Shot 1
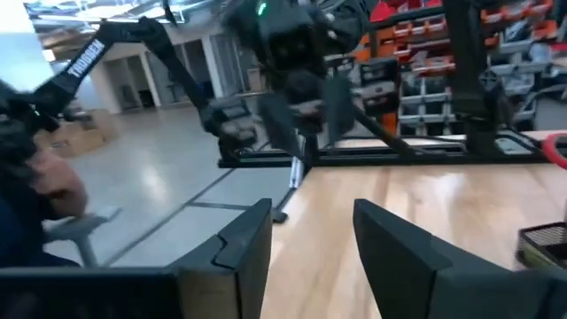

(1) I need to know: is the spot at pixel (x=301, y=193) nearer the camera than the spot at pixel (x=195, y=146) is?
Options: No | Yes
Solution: Yes
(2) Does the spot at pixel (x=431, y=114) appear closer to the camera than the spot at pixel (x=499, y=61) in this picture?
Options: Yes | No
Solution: No
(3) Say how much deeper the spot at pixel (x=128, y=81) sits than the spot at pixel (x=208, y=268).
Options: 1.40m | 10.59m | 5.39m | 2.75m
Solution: 5.39m
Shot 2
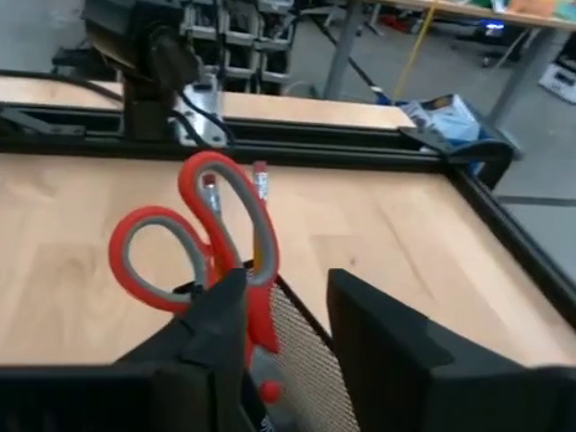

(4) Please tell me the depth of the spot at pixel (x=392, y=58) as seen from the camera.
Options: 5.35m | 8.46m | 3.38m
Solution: 3.38m
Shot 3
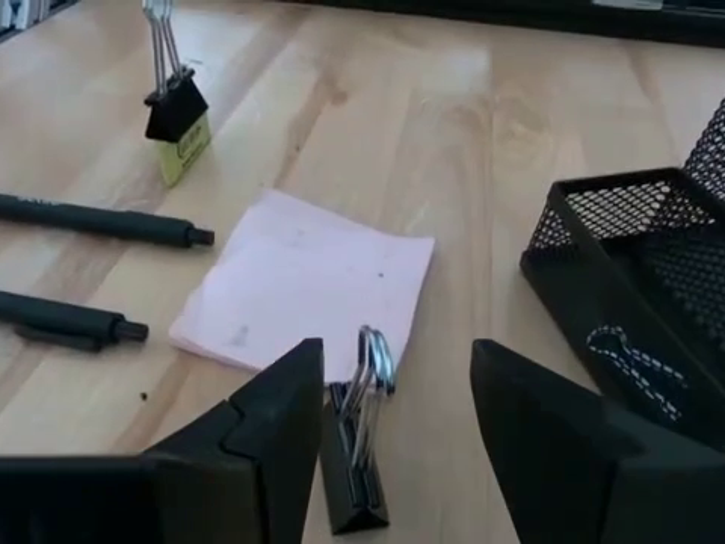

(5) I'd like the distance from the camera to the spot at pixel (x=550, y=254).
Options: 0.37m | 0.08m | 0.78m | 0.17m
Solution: 0.17m
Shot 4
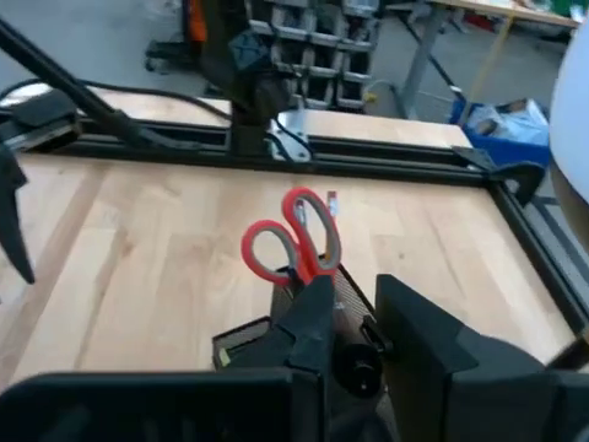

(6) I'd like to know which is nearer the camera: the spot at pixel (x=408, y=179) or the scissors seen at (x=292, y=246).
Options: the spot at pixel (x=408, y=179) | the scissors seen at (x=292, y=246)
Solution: the scissors seen at (x=292, y=246)
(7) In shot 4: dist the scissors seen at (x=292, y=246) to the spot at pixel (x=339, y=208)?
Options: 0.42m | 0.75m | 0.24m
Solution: 0.24m
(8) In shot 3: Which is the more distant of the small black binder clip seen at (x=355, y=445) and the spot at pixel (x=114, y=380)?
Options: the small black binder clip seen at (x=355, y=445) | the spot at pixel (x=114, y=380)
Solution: the spot at pixel (x=114, y=380)
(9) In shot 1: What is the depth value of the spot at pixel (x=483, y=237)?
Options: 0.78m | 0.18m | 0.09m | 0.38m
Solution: 0.38m
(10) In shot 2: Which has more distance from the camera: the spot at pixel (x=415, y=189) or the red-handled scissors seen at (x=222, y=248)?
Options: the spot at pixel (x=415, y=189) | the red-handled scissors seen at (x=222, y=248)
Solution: the spot at pixel (x=415, y=189)
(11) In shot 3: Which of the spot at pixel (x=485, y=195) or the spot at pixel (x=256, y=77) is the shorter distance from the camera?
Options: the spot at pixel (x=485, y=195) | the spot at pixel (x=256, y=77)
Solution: the spot at pixel (x=485, y=195)
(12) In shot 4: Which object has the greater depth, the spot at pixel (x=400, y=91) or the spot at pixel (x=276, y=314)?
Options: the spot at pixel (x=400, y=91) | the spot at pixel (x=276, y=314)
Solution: the spot at pixel (x=400, y=91)
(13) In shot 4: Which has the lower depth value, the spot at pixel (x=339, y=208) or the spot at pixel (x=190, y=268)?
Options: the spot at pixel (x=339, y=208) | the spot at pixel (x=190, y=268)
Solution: the spot at pixel (x=190, y=268)
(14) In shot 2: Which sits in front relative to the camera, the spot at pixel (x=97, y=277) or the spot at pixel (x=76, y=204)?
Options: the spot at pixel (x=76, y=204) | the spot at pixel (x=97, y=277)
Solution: the spot at pixel (x=97, y=277)
